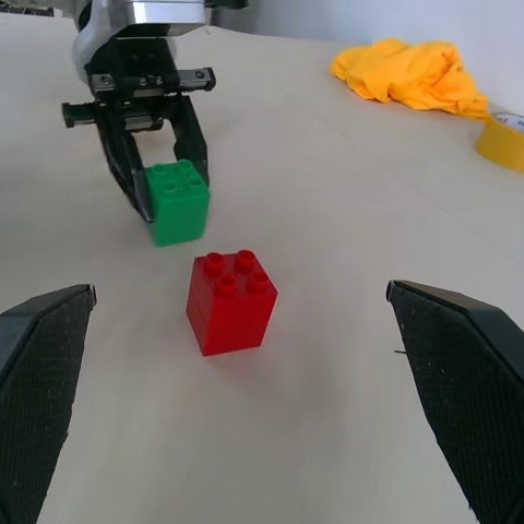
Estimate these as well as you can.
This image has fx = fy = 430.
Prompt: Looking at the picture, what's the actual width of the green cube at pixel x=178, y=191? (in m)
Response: 0.034m

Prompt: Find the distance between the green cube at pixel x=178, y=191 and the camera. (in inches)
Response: 10.0in

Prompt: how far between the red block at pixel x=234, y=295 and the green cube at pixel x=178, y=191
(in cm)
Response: 9.3cm

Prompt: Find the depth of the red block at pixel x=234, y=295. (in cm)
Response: 18.6cm

